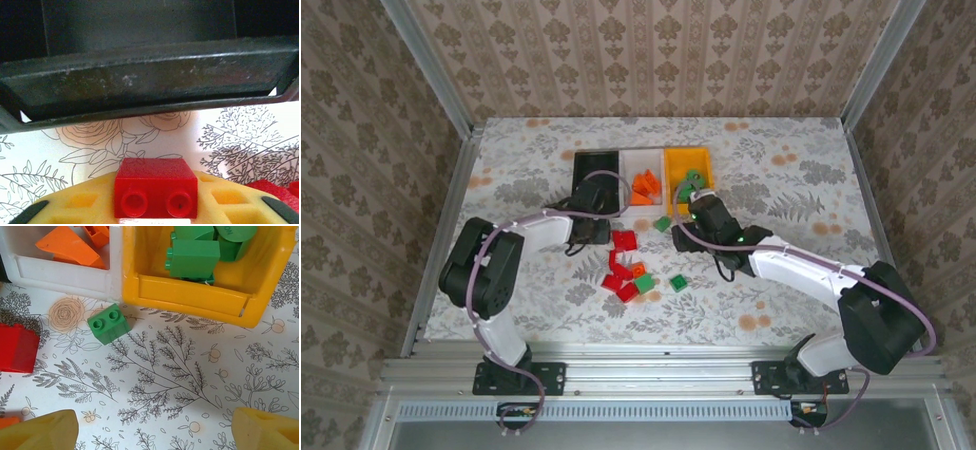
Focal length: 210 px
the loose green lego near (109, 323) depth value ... 18.7 cm
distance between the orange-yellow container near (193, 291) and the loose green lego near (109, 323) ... 7.8 cm
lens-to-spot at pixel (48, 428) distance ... 7.2 cm
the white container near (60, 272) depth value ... 19.3 cm
